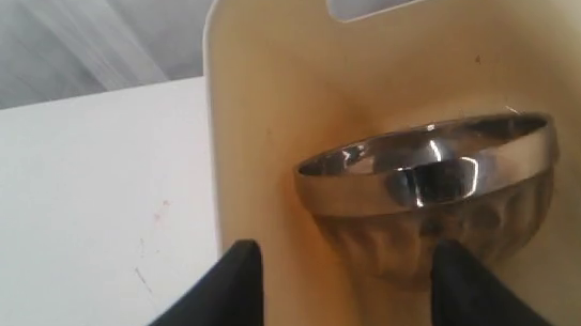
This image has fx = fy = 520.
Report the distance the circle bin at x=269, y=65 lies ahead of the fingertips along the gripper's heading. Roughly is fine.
6 in or so.

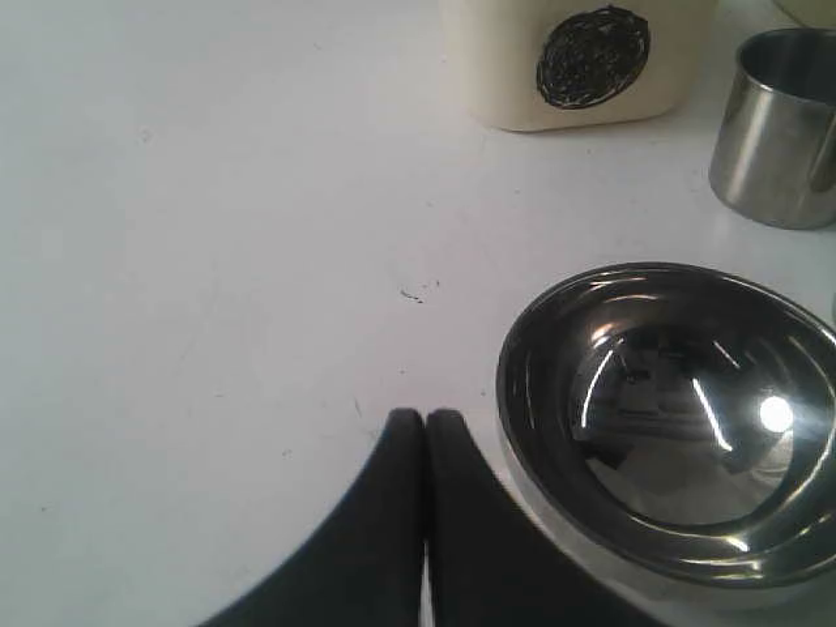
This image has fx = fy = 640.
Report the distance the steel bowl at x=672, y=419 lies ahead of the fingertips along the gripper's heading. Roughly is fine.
4 in or so.

